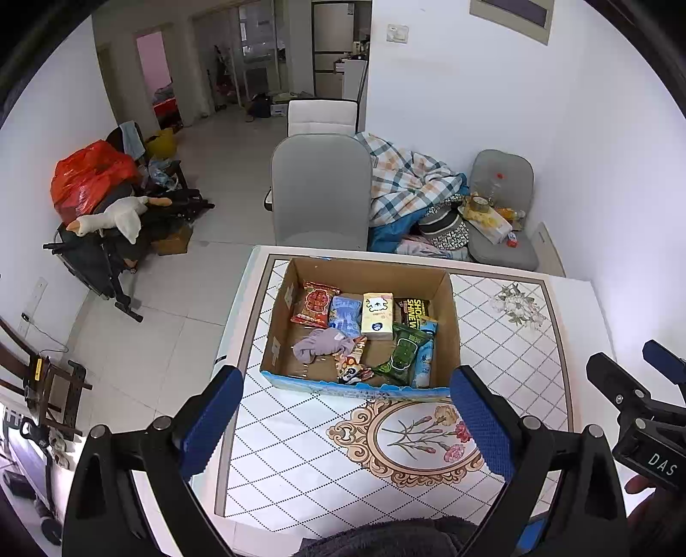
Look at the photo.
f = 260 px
<question>Are the camera and the surface at <452, 256> separated by more than 600 mm?</question>
<answer>Yes.</answer>
<question>From the surface at <176, 359>, how far is the surface at <437, 276>?</question>
<answer>1338 mm.</answer>
<question>Say the depth of the surface at <176, 359>.</question>
<answer>1169 mm.</answer>
<question>Note to self: check how much farther the surface at <416, 153> is from the camera than the surface at <437, 276>.</question>
<answer>598 mm.</answer>
<question>What's the depth to the surface at <372, 115>?</question>
<answer>996 mm.</answer>
<question>Give the depth of the surface at <168, 411> relative to the camera.</question>
<answer>1013 mm.</answer>
<question>The surface at <126, 378> is less than 800 mm from camera, true?</question>
<answer>No.</answer>
